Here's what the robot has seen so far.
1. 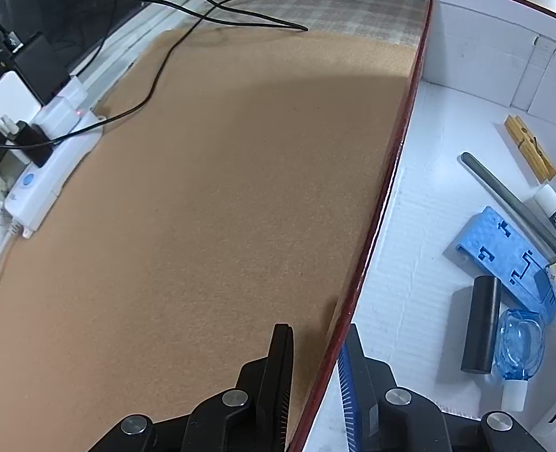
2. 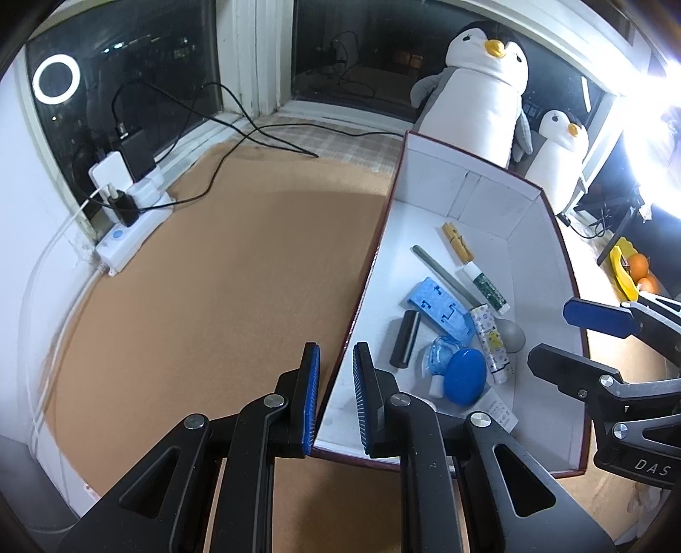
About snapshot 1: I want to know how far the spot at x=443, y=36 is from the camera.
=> 7.9 inches
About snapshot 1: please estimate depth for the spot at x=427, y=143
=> 8.3 inches
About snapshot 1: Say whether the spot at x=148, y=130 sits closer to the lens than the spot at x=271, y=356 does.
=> No
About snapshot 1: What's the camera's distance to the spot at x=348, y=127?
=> 9.1 inches
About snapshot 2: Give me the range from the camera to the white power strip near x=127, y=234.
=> 9.3 inches
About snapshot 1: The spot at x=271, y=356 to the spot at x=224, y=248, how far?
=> 4.4 inches
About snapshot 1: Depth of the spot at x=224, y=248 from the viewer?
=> 7.9 inches
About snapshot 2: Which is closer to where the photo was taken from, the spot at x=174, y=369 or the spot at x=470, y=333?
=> The spot at x=174, y=369
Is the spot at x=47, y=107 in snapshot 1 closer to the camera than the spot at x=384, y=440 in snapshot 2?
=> No
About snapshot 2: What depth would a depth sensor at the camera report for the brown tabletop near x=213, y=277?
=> 9.7 inches
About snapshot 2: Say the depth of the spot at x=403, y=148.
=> 9.4 inches
